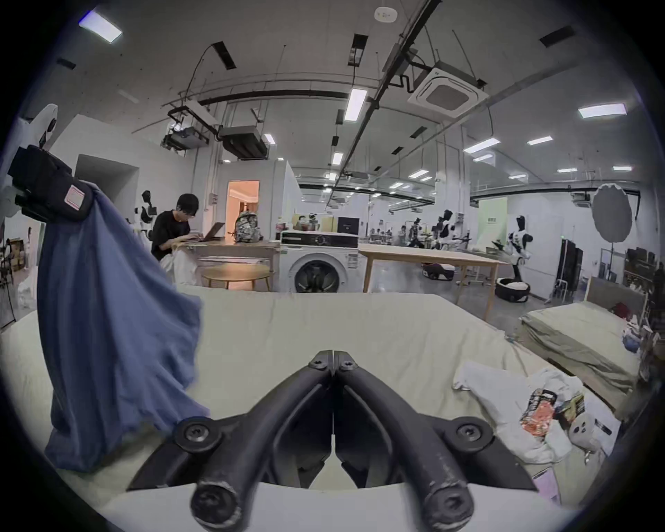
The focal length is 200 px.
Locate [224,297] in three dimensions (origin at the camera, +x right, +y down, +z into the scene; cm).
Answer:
(-48.0, 13.9, 78.4)

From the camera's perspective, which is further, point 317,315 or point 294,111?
point 294,111

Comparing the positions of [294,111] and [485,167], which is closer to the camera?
[294,111]

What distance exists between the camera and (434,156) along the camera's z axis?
625.2 centimetres

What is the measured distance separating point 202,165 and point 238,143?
1.505 m

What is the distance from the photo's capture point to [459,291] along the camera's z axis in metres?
2.416

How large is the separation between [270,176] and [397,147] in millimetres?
5960

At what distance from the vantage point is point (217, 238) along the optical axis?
1723 millimetres

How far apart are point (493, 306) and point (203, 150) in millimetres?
8238

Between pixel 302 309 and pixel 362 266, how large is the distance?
906 mm

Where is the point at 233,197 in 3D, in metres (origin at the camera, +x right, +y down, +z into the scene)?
(-3.580, -2.489, 6.329)

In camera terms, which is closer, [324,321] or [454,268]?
[324,321]

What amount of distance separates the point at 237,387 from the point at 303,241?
1.175m

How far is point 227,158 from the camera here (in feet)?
18.238

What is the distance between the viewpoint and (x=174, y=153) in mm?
3893

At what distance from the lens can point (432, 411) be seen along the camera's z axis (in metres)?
0.279

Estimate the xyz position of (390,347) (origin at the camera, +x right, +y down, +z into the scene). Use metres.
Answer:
(0.163, 0.230, 0.510)

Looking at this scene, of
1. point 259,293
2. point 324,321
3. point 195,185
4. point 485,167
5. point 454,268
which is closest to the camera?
point 324,321

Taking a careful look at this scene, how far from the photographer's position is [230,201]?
6132mm

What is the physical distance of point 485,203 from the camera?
4003mm

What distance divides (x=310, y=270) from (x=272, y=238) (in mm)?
5041

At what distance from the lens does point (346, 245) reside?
1456 mm

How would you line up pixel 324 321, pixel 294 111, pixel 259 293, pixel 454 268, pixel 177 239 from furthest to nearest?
pixel 294 111
pixel 454 268
pixel 177 239
pixel 259 293
pixel 324 321
